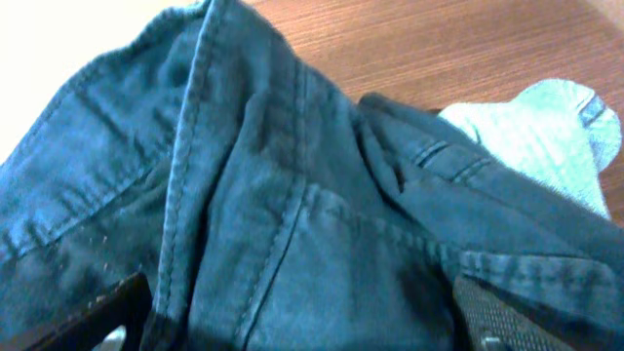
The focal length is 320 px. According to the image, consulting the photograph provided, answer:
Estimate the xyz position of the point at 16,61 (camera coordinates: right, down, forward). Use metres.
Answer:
(-0.237, -0.091, 0.253)

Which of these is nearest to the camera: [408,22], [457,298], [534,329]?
[534,329]

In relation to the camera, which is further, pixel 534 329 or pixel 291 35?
pixel 291 35

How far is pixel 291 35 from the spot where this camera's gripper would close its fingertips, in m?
0.21

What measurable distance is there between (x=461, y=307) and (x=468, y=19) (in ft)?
0.78

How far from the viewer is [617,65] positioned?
0.22 metres

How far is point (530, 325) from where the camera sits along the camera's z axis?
6.5 centimetres

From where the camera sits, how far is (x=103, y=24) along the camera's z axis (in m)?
0.25

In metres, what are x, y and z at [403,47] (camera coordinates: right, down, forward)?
(0.071, -0.096, 0.238)

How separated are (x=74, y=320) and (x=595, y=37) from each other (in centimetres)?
33.2

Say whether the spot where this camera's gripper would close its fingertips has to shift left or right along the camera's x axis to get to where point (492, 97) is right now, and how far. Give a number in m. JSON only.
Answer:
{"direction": "right", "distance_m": 0.126}

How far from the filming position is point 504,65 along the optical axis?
225 mm

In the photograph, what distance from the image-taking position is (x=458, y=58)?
23.0 cm

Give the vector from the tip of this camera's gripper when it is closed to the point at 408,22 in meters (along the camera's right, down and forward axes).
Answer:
(0.078, -0.154, 0.153)

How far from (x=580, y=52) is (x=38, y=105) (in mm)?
402

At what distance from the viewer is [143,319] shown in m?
0.09

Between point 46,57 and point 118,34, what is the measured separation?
0.06 m

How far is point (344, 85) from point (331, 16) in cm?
7.1

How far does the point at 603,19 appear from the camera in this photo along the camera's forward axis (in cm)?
23.6

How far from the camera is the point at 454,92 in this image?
218 mm

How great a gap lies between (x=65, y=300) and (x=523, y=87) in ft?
0.91

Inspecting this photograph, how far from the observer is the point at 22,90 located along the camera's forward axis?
24.6cm

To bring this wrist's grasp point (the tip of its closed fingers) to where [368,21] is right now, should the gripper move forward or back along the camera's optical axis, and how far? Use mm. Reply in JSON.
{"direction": "forward", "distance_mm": 156}

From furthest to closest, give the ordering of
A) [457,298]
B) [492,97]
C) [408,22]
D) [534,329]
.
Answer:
1. [408,22]
2. [492,97]
3. [457,298]
4. [534,329]

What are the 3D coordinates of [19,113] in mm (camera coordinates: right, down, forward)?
(-218, -46, 236)

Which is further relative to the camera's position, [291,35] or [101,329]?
[291,35]
